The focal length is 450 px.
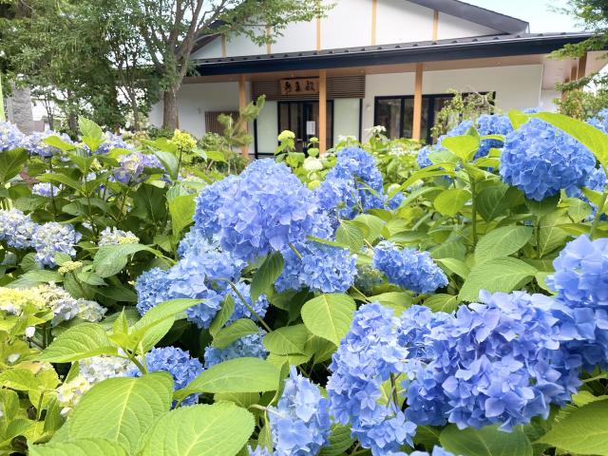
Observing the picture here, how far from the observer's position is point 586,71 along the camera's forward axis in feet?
43.3

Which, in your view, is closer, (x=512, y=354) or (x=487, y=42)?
(x=512, y=354)

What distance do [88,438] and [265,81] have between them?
47.5 ft

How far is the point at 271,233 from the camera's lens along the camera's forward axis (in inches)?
30.5

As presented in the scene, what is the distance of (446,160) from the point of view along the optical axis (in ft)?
4.27

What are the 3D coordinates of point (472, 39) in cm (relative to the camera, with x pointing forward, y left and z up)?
(1074, -407, 455)

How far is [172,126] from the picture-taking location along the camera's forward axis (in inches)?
486

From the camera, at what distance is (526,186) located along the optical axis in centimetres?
99

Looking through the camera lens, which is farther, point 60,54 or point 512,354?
point 60,54

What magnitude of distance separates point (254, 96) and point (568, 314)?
580 inches

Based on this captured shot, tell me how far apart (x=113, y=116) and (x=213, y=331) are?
38.6 feet

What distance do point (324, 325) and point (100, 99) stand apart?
39.0 feet

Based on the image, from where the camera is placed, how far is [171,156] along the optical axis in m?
1.64

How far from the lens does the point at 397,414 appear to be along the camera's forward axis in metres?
0.51

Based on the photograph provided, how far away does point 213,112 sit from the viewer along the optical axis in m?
14.8

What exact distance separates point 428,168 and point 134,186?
108cm

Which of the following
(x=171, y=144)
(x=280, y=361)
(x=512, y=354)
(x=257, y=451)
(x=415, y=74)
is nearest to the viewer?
(x=512, y=354)

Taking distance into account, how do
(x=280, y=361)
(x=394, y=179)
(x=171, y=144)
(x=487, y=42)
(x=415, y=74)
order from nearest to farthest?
(x=280, y=361) → (x=171, y=144) → (x=394, y=179) → (x=487, y=42) → (x=415, y=74)

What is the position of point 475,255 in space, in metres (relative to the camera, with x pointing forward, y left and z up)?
(1.00, -0.38, -0.06)

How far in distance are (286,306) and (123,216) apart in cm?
97

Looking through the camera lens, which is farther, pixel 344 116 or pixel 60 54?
pixel 344 116

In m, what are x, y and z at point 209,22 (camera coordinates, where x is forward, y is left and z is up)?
(11.98, 2.54, 5.53)

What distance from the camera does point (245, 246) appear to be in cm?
80
